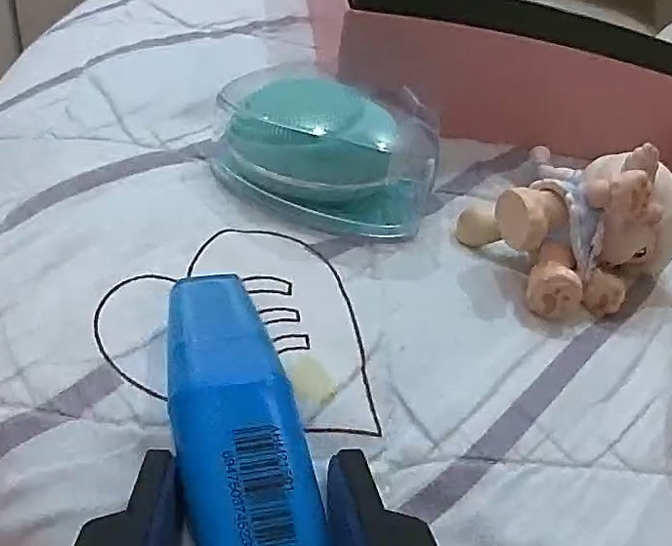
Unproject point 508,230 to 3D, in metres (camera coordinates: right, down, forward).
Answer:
(0.048, -0.012, 0.163)

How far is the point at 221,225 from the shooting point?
165 millimetres

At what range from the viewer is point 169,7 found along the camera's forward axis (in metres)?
0.264

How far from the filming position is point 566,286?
0.522 ft

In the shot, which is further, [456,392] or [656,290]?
[656,290]

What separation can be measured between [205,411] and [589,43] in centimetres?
18.5

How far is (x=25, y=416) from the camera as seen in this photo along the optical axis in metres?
0.119

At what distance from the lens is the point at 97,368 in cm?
12.8

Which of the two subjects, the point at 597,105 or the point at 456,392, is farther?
the point at 597,105

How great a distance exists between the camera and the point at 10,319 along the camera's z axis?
0.437 feet

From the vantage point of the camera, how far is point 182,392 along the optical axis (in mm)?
113

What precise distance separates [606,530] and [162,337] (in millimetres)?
115

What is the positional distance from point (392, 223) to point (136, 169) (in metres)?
0.079

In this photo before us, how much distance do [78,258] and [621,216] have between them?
0.504 feet

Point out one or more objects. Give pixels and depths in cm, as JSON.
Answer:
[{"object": "bed", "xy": [507, 433], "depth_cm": 13.6}, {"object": "blue highlighter", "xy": [248, 500], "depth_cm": 10.3}]

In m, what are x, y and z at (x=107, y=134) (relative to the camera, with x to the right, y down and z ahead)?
(-0.074, -0.047, 0.186)

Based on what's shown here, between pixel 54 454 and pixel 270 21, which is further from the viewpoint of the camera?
pixel 270 21

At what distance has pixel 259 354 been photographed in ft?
0.394
